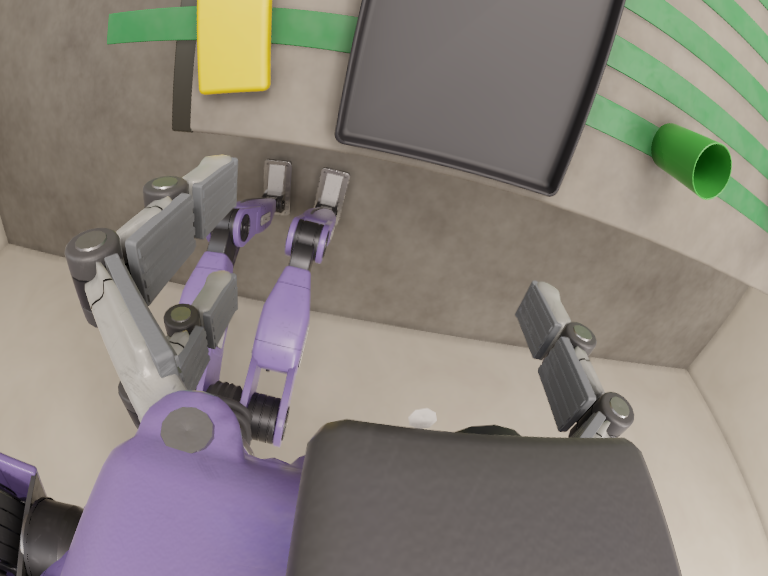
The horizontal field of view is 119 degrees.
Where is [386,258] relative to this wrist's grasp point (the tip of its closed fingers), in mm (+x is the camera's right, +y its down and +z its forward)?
(9, -106, 1277)

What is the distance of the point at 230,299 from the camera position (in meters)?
0.153

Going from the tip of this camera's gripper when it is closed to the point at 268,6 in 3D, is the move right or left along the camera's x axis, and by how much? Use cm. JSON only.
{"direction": "left", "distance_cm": 12.5}

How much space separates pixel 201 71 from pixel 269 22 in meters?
0.097

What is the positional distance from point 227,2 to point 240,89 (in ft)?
0.351

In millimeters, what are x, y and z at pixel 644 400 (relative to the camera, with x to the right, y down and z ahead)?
(1382, 597, 1558)

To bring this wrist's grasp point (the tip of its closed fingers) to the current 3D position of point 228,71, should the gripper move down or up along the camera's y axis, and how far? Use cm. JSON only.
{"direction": "up", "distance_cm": 23.6}

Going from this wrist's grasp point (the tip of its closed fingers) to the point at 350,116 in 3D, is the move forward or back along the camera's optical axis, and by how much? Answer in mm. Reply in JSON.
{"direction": "forward", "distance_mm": 240}

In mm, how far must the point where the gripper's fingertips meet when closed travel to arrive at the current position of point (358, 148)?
313

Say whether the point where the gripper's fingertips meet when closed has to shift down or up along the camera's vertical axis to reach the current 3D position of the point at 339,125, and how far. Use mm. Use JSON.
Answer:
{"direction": "up", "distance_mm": 172}

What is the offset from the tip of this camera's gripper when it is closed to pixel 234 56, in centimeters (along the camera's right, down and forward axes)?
(-16.7, -25.0, 17.8)

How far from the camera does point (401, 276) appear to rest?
1.480 meters

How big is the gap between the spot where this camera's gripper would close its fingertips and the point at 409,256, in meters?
1.278

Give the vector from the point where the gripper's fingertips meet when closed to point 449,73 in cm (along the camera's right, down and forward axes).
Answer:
(7.2, -23.1, 20.6)

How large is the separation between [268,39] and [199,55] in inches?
3.34

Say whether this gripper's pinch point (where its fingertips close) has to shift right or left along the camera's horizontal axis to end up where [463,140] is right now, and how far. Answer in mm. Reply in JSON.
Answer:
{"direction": "right", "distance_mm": 94}

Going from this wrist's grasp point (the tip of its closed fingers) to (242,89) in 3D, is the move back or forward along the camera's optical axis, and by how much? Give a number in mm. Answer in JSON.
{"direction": "forward", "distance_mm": 203}

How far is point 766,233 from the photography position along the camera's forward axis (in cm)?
44.3

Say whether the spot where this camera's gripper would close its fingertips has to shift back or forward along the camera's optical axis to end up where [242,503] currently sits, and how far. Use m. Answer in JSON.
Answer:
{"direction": "back", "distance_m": 0.119}

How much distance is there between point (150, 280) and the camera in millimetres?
82
